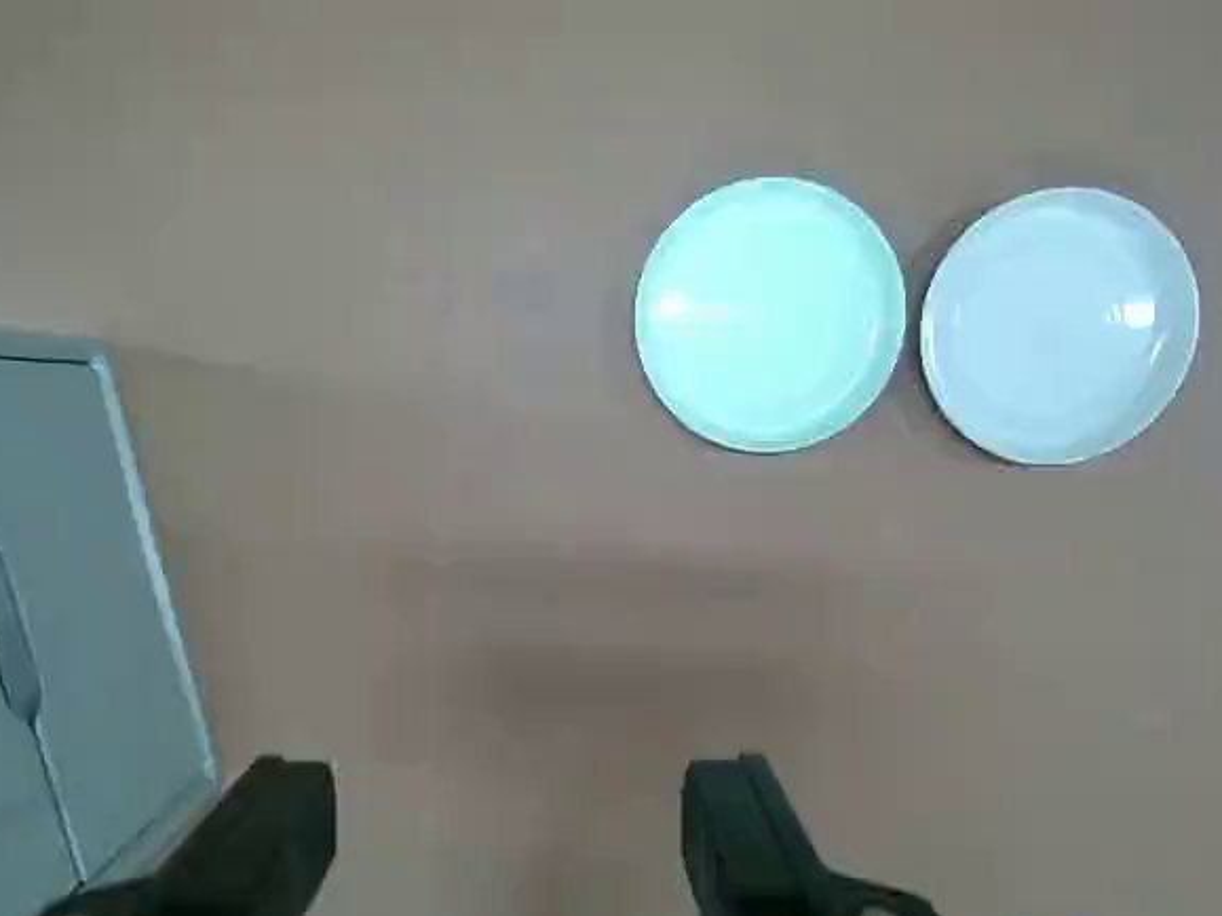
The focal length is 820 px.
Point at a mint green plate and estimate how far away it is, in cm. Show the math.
Position in the image: (773, 294)
Edges: (770, 178), (770, 452)
Size in pixels = 452 − 178 = 274 px
Actual size ≈ 18.8 cm
Depth = focal length × actual size / size in pixels = 820 × 18.8 / 274 = 56.3 cm
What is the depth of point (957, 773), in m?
0.615
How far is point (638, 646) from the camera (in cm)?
61.1
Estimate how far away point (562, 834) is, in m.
0.635
